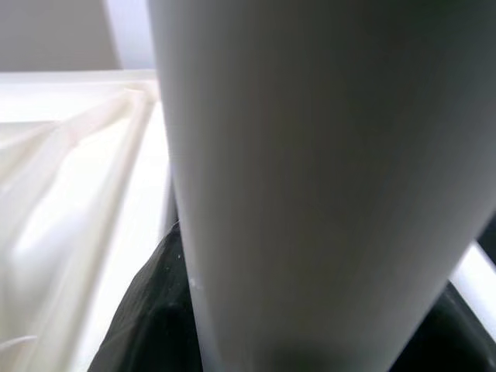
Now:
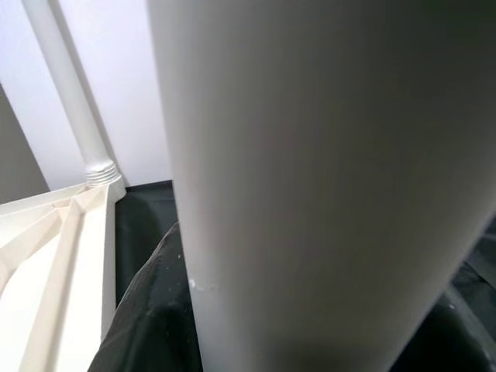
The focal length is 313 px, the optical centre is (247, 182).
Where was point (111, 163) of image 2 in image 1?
hidden
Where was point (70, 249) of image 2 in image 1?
[135, 138]
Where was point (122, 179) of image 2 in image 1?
hidden
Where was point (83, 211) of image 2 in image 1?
[148, 101]
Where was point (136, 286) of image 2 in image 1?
on the gripper
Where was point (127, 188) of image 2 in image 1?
hidden
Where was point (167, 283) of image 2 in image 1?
on the gripper
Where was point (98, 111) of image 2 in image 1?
out of view
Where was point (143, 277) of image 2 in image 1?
on the gripper
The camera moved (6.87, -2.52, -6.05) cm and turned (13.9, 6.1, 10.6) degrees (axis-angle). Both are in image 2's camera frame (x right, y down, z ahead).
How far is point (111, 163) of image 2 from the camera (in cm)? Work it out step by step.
Same point in image 1: hidden, so can't triangulate
Depth ≈ 52.6 cm
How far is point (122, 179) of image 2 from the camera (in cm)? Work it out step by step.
Same point in image 1: hidden, so can't triangulate
Depth ≈ 54.3 cm
